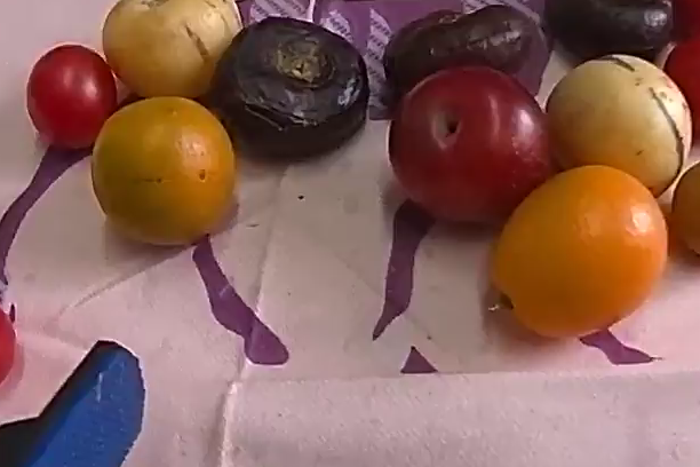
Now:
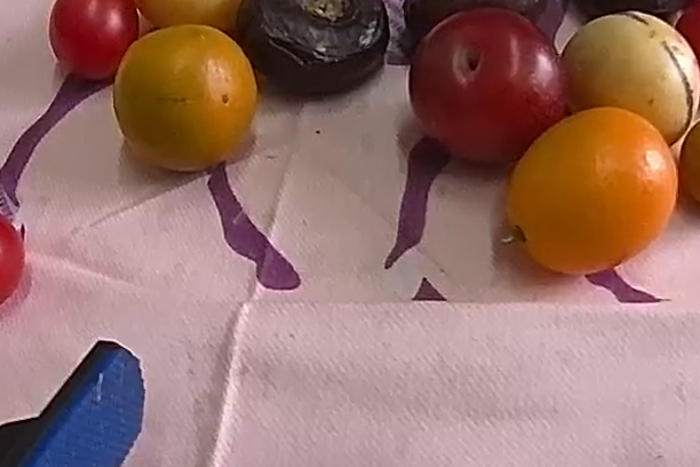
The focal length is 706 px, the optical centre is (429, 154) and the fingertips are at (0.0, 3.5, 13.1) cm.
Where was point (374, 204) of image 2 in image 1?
[360, 271]
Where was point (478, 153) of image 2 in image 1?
[463, 215]
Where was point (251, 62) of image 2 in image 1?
[228, 131]
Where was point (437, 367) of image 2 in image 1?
[426, 441]
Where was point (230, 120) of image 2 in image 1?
[209, 196]
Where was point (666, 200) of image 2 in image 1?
[655, 259]
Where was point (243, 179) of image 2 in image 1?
[227, 249]
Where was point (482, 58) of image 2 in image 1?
[461, 121]
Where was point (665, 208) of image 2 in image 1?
[654, 268]
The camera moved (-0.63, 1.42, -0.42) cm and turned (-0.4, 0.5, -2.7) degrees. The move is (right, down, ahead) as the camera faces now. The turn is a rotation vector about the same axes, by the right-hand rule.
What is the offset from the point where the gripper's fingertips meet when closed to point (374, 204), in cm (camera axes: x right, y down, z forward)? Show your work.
In image 1: (360, 271)
Lens distortion: small
With the camera's turn undone = (360, 271) rotated by (0.4, -0.5, 2.7) degrees = (349, 263)
Disparity in y = 263 − 204 = 59 px
Pixels from centre = 263 − 154 = 109 px
Depth = (focal length × move down − pixels from centre × move ahead) ÷ disparity = (706 × 1.42 − 109 × (-0.42)) ÷ 59 = (1002.52 − (-45.78)) ÷ 59 = 1048.3 ÷ 59 = 17.8 cm
Right of the camera = (x − centre x) × depth ÷ focal length = (374 − 429) × 17.8 ÷ 706 = -1.4 cm
Down from the camera = (y − centre y) × depth ÷ focal length = (204 − 154) × 17.8 ÷ 706 = 1.3 cm
From the fingertips = (right, down, depth) − fingertips = (-1.4, 1.3, 17.8) − (0.0, 3.5, 13.1) = (-1.4, -2.2, 4.7) cm
Between the fingers? no
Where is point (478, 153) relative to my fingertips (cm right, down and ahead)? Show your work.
In image 1: (463, 215)
Lens distortion: small
With the camera's turn undone = (463, 215) rotated by (0.4, -0.5, 2.7) degrees = (454, 211)
Disparity in y = 211 − 153 = 58 px
Pixels from centre = 211 − 154 = 57 px
Depth = (focal length × move down − pixels from centre × move ahead) ÷ disparity = (706 × 1.42 − 57 × (-0.42)) ÷ 58 = (1002.52 − (-23.94)) ÷ 58 = 1026.46 ÷ 58 = 17.7 cm
Right of the camera = (x − centre x) × depth ÷ focal length = (478 − 429) × 17.7 ÷ 706 = 1.2 cm
Down from the camera = (y − centre y) × depth ÷ focal length = (153 − 154) × 17.7 ÷ 706 = 0.0 cm
From the fingertips = (right, down, depth) − fingertips = (1.2, 0.0, 17.7) − (0.0, 3.5, 13.1) = (1.2, -3.5, 4.6) cm
Between the fingers? no
